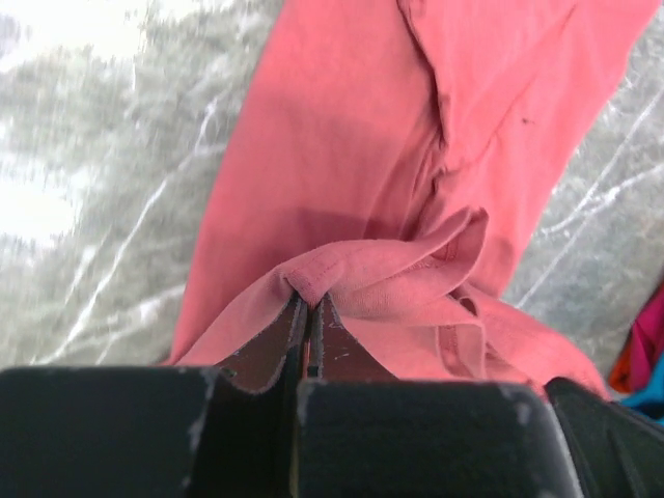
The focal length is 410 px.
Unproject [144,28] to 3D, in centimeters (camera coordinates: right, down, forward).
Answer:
(-8.4, -10.1, 18.1)

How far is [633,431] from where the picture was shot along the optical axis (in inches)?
7.78

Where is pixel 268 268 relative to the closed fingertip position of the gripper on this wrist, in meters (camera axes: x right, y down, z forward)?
(-0.030, -0.008, 0.088)

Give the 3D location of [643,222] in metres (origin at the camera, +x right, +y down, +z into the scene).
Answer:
(0.302, -0.028, 0.387)

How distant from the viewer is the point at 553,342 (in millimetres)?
224

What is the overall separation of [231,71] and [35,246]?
129 mm

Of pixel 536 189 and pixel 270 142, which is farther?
pixel 536 189

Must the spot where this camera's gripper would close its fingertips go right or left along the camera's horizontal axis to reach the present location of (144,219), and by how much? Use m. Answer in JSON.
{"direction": "left", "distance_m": 0.091}

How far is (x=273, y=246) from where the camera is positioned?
23.4cm

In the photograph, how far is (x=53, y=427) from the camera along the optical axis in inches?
1.22

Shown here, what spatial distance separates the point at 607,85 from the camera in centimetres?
28.4

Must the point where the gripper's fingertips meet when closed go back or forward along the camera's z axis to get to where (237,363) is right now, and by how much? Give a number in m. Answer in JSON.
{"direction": "back", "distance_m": 0.068}

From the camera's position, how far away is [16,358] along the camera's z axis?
0.693 ft

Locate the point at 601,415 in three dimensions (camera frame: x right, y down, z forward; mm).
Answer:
(141, 85, 209)

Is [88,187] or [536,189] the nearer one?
[88,187]

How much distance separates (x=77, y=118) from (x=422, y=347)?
0.648 feet

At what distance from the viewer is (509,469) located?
29 mm

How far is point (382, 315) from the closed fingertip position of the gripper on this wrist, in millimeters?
36

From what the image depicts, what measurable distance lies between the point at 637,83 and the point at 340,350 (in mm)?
362

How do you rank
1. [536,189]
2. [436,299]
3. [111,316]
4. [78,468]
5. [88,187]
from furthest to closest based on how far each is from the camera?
[536,189] → [111,316] → [88,187] → [436,299] → [78,468]

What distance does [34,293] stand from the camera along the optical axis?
203 mm

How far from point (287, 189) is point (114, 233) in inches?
3.67

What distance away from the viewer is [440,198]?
0.863 ft

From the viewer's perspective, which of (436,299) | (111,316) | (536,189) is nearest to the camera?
(436,299)

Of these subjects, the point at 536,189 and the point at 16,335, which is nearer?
the point at 16,335

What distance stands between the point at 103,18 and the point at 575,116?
297 millimetres

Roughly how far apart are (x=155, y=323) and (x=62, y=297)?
49mm
